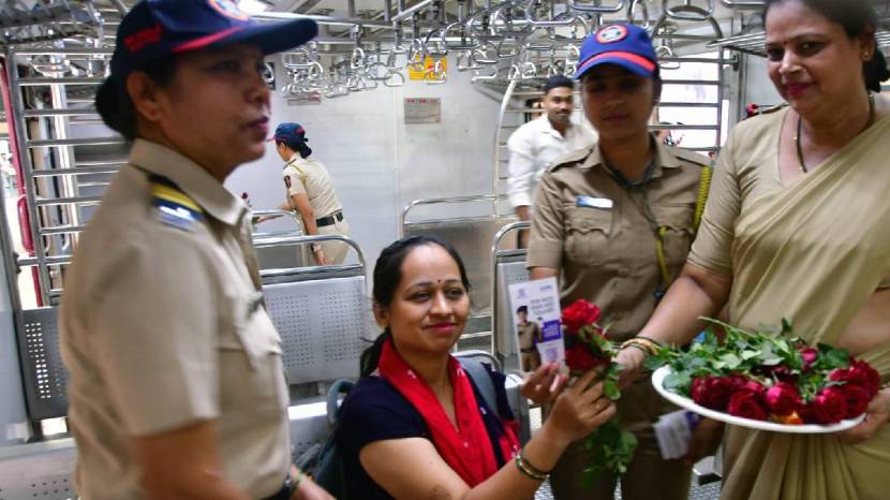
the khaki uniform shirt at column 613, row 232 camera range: 1855 mm.
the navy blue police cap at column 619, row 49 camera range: 1784 mm.
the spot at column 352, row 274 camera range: 3229 mm.
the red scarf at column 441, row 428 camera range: 1661 mm.
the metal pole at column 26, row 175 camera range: 3017 mm.
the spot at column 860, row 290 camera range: 1502 mm.
